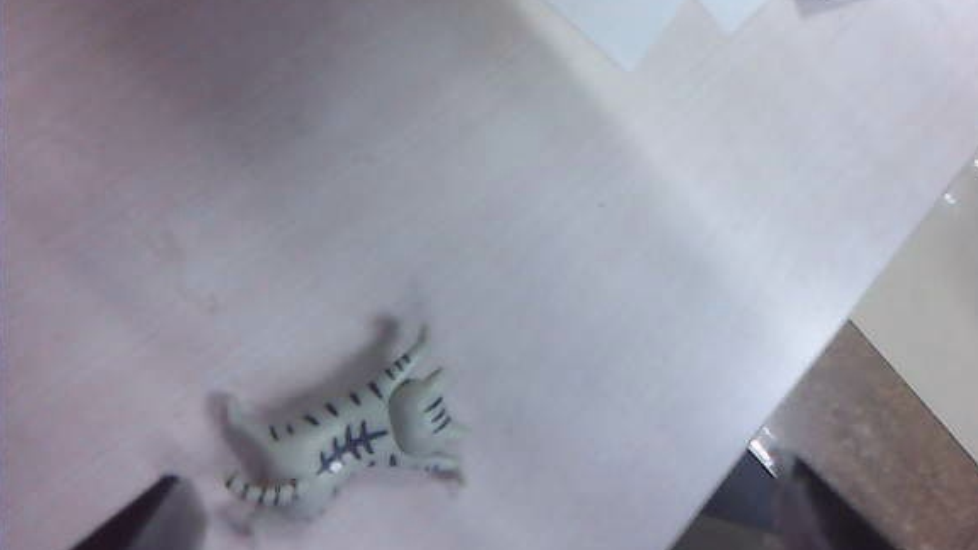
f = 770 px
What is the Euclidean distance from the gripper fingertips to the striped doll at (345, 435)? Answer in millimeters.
About 101 mm.

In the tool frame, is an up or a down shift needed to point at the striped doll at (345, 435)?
Down.

